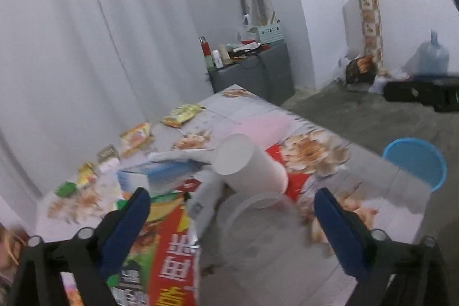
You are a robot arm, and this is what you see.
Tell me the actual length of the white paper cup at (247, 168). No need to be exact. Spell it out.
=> Nine centimetres.
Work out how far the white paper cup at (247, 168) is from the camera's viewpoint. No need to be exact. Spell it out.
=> Twenty-two centimetres.
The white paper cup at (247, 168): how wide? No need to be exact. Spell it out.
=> Six centimetres.
